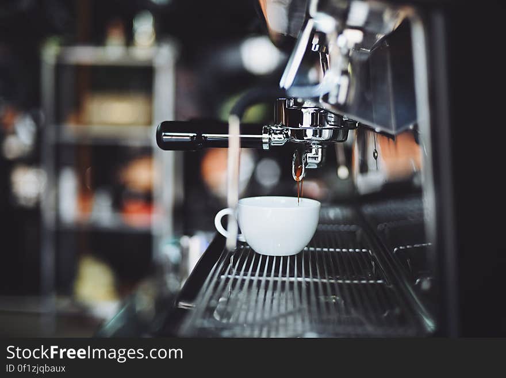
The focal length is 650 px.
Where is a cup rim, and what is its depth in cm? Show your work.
Location: (306, 200)
Opposite edges: (238, 201), (321, 203)
Size in pixels = √((321 − 238)² + (203 − 201)²) = 83 px
True size ≈ 10.0 cm
Depth = focal length × true size ÷ size in pixels = 650 × 10.0 ÷ 83 = 78.3 cm
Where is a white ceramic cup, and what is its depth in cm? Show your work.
Location: (274, 223)
Opposite edges: (214, 222), (317, 224)
Size in pixels = √((317 − 214)² + (224 − 222)²) = 103 px
True size ≈ 11.5 cm
Depth = focal length × true size ÷ size in pixels = 650 × 11.5 ÷ 103 = 72.6 cm
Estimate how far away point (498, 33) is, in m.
0.548
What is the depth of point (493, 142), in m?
0.551
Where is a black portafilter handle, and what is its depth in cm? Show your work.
Location: (203, 135)
Opposite edges: (156, 135), (261, 134)
Size in pixels = √((261 − 156)² + (135 − 134)²) = 105 px
True size ≈ 12.2 cm
Depth = focal length × true size ÷ size in pixels = 650 × 12.2 ÷ 105 = 75.5 cm
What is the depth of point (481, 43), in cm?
54.7
